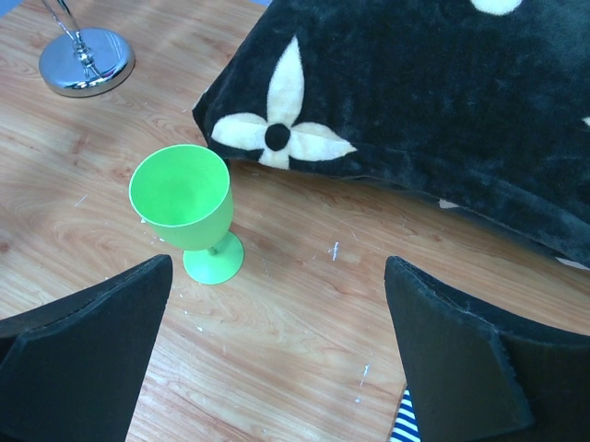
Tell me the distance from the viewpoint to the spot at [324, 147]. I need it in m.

Roughly 0.367 m.

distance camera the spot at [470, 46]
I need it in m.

Roughly 0.304 m.

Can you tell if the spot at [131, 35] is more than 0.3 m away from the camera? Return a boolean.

True

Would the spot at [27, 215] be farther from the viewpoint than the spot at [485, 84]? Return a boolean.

True

